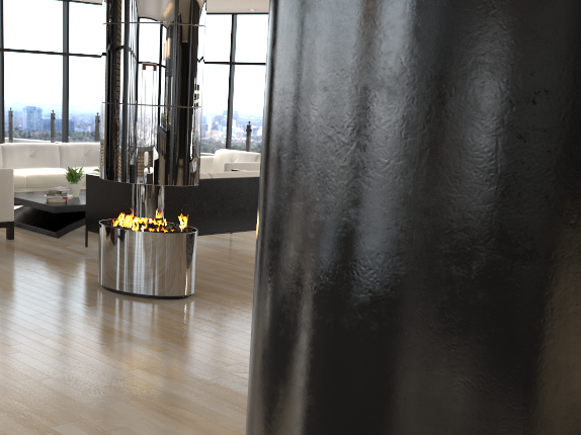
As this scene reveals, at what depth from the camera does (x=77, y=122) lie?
40.9 ft

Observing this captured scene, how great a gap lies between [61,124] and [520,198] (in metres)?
11.1

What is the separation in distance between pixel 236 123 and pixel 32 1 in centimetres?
341

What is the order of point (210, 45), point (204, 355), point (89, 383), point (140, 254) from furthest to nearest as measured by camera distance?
point (210, 45)
point (140, 254)
point (204, 355)
point (89, 383)

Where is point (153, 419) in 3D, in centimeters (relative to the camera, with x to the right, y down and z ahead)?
(-68, 100, 433)

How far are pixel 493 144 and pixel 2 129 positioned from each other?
10.7 metres

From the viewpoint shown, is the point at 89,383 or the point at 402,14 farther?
the point at 89,383

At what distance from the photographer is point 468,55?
181 centimetres

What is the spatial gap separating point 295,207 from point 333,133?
0.61 ft

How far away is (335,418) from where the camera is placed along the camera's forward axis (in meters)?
1.95

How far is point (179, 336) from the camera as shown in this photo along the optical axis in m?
5.89

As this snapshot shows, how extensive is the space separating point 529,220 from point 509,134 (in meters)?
0.18

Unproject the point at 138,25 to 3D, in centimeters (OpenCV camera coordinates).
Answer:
(-113, -141, 665)

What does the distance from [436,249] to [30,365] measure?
374cm

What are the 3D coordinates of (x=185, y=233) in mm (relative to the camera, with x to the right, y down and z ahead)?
(-809, 121, 6882)

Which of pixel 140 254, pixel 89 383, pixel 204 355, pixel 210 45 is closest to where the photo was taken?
pixel 89 383

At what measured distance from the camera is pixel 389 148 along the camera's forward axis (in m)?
1.85

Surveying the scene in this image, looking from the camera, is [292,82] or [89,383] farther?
[89,383]

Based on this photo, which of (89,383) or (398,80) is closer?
(398,80)

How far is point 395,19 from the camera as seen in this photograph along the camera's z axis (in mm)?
1825

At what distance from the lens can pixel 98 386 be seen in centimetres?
476

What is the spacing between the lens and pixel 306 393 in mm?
1981

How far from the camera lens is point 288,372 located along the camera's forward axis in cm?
200
